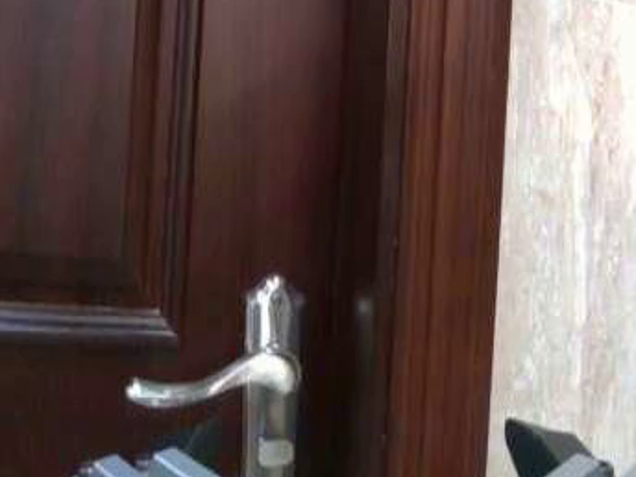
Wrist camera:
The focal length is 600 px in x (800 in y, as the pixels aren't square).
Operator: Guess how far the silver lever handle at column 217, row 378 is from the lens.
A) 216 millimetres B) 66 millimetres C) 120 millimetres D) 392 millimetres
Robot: D
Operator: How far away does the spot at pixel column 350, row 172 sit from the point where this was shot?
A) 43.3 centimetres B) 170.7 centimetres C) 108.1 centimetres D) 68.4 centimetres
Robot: A
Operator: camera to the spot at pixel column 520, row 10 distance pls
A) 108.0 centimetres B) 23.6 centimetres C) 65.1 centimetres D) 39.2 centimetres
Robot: D
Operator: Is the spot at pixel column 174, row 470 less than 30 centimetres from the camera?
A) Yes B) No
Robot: A
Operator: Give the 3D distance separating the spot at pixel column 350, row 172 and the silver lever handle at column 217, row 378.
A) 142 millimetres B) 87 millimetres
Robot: A
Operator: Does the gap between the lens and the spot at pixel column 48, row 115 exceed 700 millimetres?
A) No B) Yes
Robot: A
